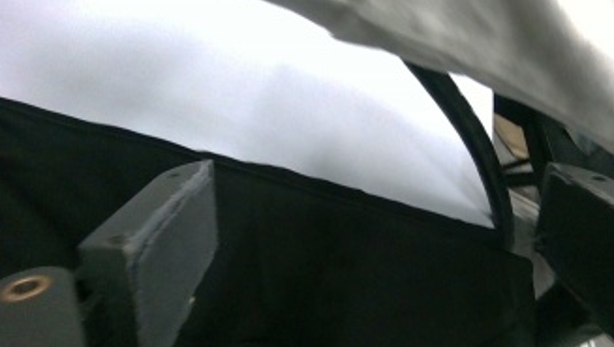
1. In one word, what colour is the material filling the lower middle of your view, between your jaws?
Black
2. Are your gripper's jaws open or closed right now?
They are open
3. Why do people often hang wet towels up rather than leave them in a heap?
Hanging them lets air reach more of the fabric, so they dry faster and don't start to smell.
4. What distance separates the spot at pixel (243, 179) from the camera? I need it in m. Format: JSON
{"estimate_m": 0.162}
5. Okay, the black cloth at (320, 289) versus the spot at pixel (492, 284): which one's closer to the camera? Format: JSON
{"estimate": "black cloth at (320, 289)"}
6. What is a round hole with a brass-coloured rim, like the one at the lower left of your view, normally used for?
Taking a screw or bolt
7. camera to the spot at pixel (21, 203) distance pls
I need it in m. Format: JSON
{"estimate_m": 0.131}
